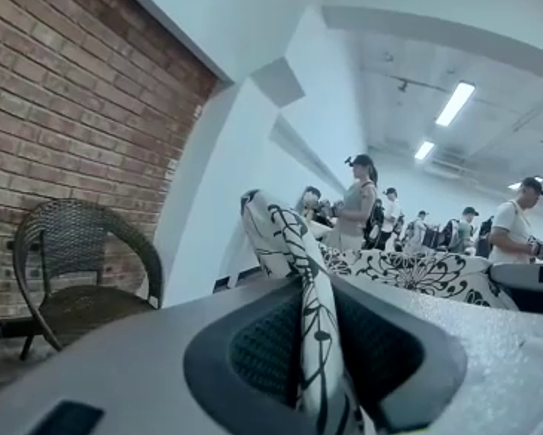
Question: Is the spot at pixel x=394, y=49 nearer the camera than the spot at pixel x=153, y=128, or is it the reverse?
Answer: The spot at pixel x=153, y=128.

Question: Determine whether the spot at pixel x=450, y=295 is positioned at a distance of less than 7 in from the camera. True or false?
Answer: False.

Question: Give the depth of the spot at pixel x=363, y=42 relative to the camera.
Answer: 70.3 in.

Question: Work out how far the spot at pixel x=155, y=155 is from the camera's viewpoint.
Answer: 38.7 in.

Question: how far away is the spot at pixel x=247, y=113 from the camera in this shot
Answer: 43.9 in.

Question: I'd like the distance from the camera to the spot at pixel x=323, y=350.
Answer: 3.4 in.

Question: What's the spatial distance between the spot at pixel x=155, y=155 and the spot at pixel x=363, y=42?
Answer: 91.4 in.

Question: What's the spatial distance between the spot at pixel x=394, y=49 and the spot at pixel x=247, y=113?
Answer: 75.6 in.

